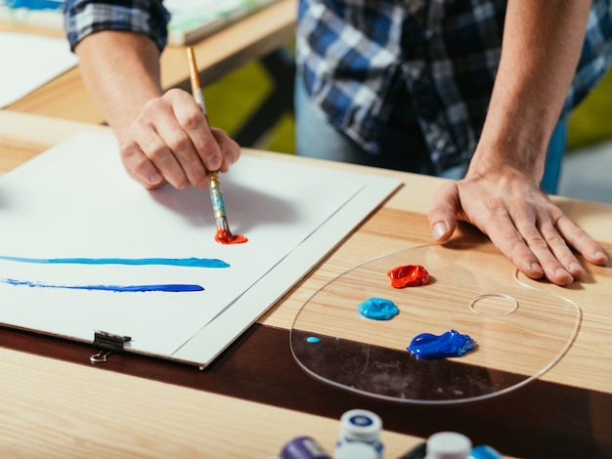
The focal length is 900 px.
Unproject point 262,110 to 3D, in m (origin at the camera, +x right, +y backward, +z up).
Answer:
(-0.13, -2.69, 0.35)

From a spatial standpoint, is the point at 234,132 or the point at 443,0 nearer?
the point at 443,0

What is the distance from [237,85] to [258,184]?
2806 millimetres

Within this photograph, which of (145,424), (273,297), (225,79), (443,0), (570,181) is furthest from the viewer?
(225,79)

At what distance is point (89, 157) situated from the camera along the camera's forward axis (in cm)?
125

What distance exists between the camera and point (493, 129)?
1118 millimetres

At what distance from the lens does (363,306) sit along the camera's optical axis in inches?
34.4

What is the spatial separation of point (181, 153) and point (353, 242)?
245mm

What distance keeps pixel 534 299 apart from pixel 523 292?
17 millimetres

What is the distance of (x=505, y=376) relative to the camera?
0.77 metres

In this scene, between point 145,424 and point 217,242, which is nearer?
point 145,424

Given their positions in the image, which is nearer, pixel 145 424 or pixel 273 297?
pixel 145 424

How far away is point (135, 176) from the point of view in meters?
1.14

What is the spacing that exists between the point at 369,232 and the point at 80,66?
22.3 inches

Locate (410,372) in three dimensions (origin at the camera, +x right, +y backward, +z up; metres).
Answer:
(0.09, -0.78, -0.12)

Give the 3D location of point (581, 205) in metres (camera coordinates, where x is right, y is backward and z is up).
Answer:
(0.33, -1.10, 0.03)

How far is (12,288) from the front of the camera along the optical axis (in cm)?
92

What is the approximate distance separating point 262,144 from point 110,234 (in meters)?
2.40

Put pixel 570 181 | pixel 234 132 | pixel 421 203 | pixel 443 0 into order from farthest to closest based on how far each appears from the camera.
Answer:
pixel 570 181 → pixel 234 132 → pixel 443 0 → pixel 421 203

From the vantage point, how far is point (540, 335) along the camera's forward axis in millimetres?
827

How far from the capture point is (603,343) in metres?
0.82

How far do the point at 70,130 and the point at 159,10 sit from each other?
23cm

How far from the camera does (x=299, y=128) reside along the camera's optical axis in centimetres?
162
